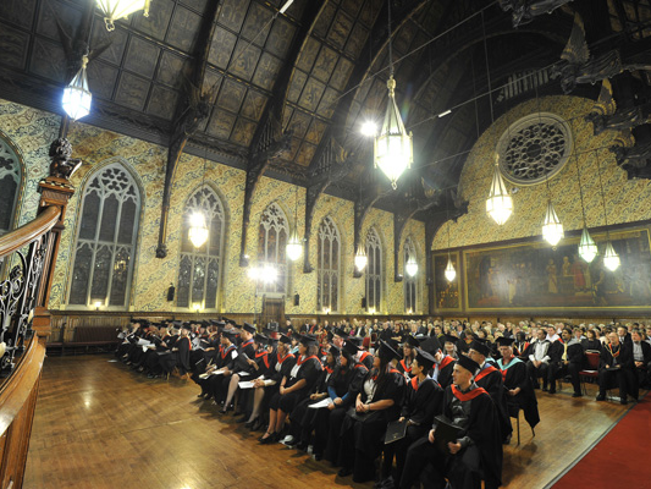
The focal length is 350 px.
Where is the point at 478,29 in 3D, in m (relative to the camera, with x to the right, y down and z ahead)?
(6.09, -8.53, 13.74)

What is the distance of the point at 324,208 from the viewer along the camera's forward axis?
57.7 ft

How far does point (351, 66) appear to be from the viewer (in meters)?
15.1

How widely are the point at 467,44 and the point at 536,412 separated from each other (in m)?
14.4

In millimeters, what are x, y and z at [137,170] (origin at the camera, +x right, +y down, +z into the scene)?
(-6673, -2635, 12853)

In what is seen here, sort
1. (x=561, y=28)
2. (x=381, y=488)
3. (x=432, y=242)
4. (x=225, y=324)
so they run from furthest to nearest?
(x=432, y=242) > (x=561, y=28) > (x=225, y=324) > (x=381, y=488)

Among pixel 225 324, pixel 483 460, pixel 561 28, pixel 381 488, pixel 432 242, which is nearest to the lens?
pixel 483 460

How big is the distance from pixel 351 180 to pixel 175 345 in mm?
12150

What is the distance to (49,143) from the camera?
11.2 m

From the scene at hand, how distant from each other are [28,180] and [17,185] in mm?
409

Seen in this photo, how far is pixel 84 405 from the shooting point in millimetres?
6248

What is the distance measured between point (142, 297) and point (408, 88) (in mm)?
14440

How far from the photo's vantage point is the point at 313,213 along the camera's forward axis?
16.8 metres

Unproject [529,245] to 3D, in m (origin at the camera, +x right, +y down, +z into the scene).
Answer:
(10.06, 0.03, 16.88)

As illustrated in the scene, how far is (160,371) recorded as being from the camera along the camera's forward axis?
9.10 metres

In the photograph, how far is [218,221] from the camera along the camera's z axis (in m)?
14.6

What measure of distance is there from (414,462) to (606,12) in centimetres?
1062

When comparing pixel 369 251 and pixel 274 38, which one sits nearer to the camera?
pixel 274 38

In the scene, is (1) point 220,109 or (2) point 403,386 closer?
(2) point 403,386

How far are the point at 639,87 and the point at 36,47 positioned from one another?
803 inches

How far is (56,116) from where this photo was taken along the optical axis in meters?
11.4

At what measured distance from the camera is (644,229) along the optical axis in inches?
547

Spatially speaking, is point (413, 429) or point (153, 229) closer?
point (413, 429)
